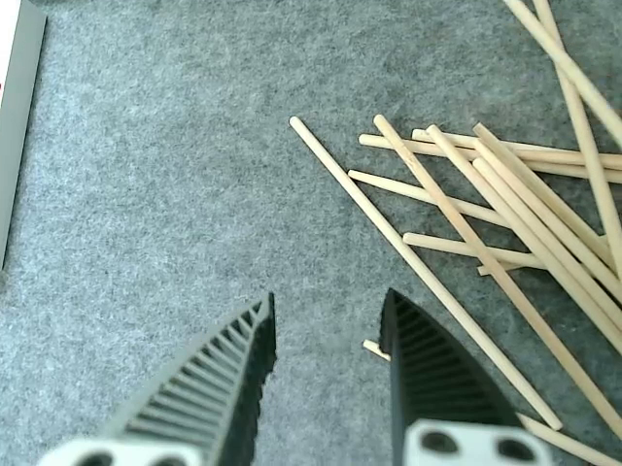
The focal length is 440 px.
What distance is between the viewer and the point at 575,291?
0.193 meters

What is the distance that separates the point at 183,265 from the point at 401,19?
18.2cm

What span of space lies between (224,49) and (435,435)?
25.2 cm

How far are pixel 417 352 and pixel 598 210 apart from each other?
0.144 metres

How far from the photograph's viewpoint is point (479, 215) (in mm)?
209

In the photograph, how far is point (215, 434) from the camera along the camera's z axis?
0.264 ft

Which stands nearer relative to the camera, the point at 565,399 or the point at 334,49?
the point at 565,399

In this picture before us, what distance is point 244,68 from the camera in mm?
262

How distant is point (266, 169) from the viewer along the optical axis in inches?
9.73

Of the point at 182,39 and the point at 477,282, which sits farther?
the point at 182,39

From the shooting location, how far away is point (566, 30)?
21.3 centimetres

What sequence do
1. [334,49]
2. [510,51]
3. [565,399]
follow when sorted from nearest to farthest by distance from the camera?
[565,399], [510,51], [334,49]

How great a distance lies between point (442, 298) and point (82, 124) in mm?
251

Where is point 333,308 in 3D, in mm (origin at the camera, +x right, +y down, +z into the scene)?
(13, 38, 224)

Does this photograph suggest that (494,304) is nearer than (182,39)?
Yes

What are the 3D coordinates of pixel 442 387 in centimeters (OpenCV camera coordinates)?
(2.8, 3.3, 9.4)

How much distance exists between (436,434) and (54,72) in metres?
0.336

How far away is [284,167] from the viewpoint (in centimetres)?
24.4

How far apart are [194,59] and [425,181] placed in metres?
0.162

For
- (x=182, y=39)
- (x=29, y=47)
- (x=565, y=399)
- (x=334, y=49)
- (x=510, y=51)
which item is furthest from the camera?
(x=29, y=47)

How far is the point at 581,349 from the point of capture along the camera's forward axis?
0.191m

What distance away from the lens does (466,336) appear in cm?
20.5

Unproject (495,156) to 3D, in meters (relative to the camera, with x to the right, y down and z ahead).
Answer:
(0.088, -0.037, 0.209)
